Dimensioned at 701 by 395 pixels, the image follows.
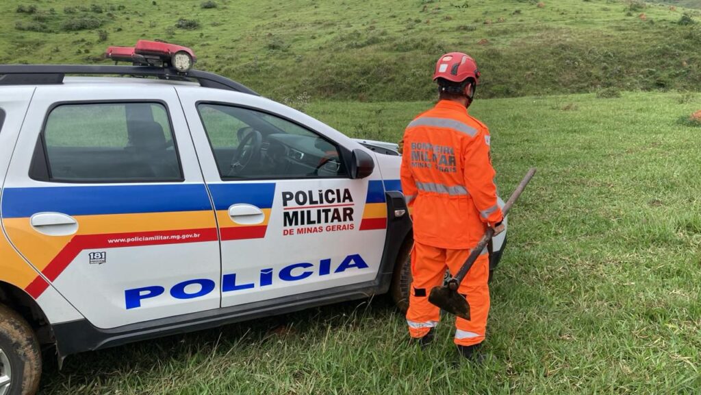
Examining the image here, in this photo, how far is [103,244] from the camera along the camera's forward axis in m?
2.44

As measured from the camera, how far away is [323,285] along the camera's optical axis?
10.3ft

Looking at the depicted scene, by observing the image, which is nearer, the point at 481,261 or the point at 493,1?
the point at 481,261

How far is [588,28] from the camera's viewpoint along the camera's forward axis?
27.9 meters

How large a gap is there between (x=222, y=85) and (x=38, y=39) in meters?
39.1

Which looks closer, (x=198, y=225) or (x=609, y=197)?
(x=198, y=225)

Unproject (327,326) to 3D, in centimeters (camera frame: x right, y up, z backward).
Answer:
(-16, -89, -343)

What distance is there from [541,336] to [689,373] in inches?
30.1

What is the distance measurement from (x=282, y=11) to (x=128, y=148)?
42.4 metres

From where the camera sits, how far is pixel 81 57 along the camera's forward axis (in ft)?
99.5

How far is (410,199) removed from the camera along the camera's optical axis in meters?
3.00

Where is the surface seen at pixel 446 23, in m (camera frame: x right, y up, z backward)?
(6.08, 10.97, -31.22)

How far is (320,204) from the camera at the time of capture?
3008 mm

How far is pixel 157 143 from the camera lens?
2.70m

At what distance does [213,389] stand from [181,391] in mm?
169

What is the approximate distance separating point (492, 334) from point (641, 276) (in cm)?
154

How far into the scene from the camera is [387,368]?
2791mm

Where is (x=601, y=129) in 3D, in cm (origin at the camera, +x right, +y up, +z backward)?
(525, 142, -1032)

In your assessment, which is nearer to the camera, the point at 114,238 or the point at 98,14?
the point at 114,238

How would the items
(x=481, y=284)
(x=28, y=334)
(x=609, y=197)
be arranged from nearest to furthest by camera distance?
(x=28, y=334) < (x=481, y=284) < (x=609, y=197)

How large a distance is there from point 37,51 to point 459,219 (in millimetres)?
37585

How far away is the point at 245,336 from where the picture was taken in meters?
3.28

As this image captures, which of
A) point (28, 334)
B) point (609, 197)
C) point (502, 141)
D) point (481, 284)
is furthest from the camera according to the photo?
point (502, 141)
